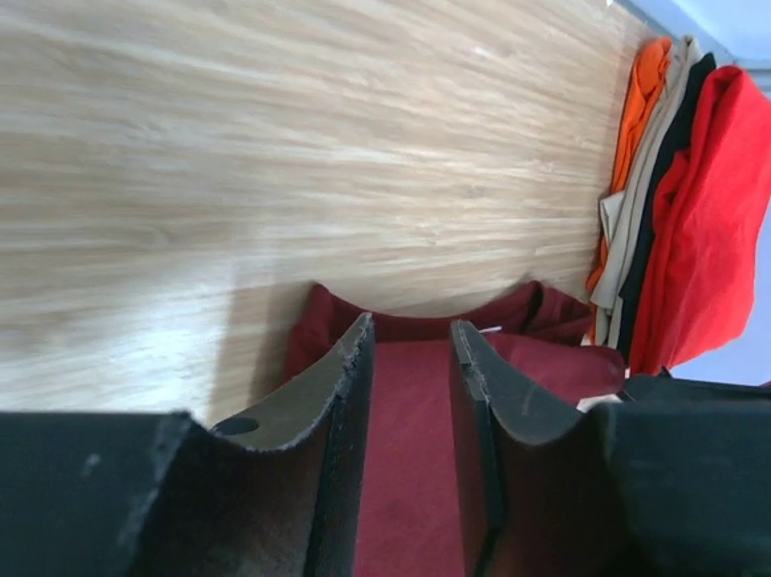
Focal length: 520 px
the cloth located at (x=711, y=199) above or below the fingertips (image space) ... Above.
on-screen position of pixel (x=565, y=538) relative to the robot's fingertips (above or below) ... Below.
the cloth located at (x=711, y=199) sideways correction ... 197 millimeters to the right.
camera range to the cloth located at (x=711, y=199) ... 348 millimeters.
